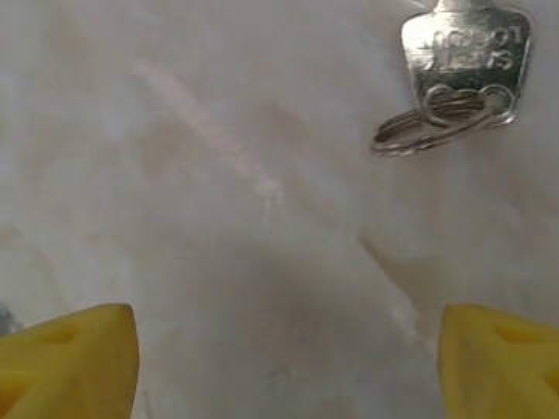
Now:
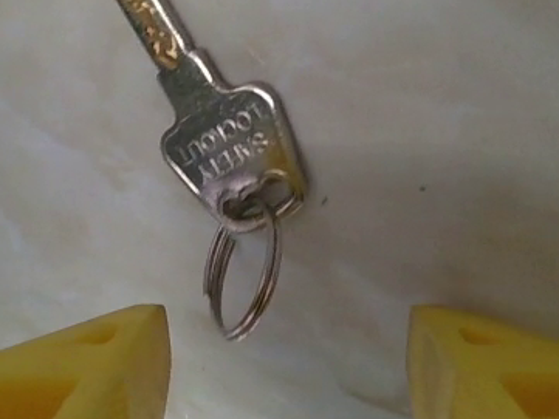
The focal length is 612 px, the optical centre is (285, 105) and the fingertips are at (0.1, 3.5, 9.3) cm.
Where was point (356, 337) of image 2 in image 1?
[413, 208]
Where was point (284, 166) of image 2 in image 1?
[512, 87]
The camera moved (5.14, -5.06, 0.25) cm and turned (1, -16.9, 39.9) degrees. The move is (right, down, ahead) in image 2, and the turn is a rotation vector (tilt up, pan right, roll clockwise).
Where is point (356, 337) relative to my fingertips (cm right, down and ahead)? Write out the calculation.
Match in image 1: (413, 208)
Lens distortion: small
With the camera's turn undone = (413, 208) rotated by (-1, 16.9, -39.9) degrees = (653, 46)
Disparity in x = 653 - 356 = 297 px
Pixels from centre = 653 - 285 = 368 px
Depth = (focal length · move right - pixels from centre · move ahead) / disparity = (612 · 5.14 - 368 · 0.25) / 297 = (3145.68 - 92) / 297 = 3053.68 / 297 = 10.3 cm
Right of the camera = (x - centre x) · depth / focal length = (356 - 285) · 10.3 / 612 = 1.2 cm
Down from the camera = (y - centre y) · depth / focal length = (337 - 105) · 10.3 / 612 = 3.9 cm
From the fingertips = (right, down, depth) - fingertips = (1.2, 3.9, 10.3) - (0.1, 3.5, 9.3) = (1.1, 0.4, 1.0) cm
Between the fingers? maybe
